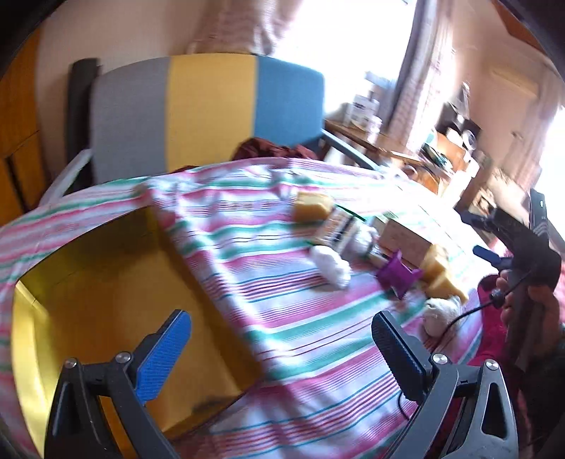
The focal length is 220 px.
**Question:** Which of these two is further from the camera: point <397, 342>, point <310, 370>? Answer in a sentence.
**Answer:** Point <310, 370> is farther.

**Question:** Is point <122, 236> out past 100 mm from the camera?
**Answer:** Yes.

**Question:** What distance is point <122, 145> from the camera at? Answer in a sentence.
**Answer:** The camera is 668 mm from point <122, 145>.

**Question:** Which one is farther, camera-wise: point <320, 339> or point <300, 282>? Answer in a sentence.
**Answer:** Point <300, 282> is the more distant one.

